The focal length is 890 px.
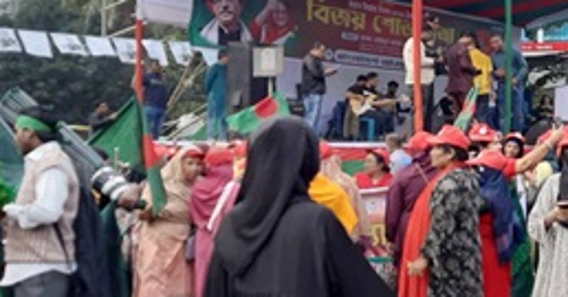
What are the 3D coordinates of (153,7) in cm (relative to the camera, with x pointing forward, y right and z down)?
(1219, -169, -185)

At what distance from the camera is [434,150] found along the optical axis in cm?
582

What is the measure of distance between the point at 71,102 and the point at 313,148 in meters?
27.9

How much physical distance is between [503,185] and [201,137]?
720 cm

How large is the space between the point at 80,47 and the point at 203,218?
484 inches

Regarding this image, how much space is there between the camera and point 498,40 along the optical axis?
1667cm

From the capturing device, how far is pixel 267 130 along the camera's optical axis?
2763 millimetres

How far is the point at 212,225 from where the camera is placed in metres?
6.70

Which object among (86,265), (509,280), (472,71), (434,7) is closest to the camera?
(86,265)

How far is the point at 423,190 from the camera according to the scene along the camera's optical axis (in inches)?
239

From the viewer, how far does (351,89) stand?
1419 centimetres

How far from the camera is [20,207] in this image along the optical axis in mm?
4661

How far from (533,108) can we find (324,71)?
6.38 meters

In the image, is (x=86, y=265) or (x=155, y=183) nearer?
(x=86, y=265)

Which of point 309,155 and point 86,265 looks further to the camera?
point 86,265

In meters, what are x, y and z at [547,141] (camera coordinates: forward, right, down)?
(6.49, 1.97, -0.05)

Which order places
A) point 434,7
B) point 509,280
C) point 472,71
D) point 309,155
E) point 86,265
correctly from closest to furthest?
point 309,155 < point 86,265 < point 509,280 < point 472,71 < point 434,7

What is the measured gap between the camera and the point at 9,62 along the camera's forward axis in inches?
1140

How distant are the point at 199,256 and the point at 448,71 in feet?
23.8

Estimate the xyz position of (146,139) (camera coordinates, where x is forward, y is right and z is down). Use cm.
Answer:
(652, -95, -6)

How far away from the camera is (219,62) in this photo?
13.1 m

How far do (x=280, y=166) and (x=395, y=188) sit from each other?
12.6 ft
